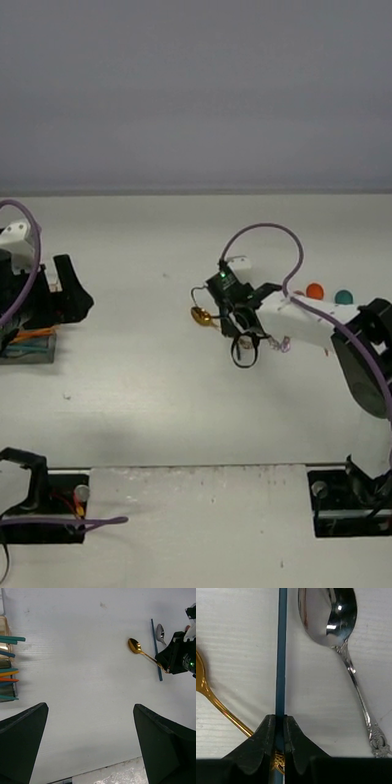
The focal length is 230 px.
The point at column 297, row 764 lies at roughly 72 mm from the camera.
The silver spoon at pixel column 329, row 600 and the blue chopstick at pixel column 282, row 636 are 32 mm apart.
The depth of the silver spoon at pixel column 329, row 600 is 126 mm.
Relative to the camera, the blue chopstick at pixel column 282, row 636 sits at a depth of 138 mm.
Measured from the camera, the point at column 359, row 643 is 153 mm away.
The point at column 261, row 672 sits 151 mm from the camera.
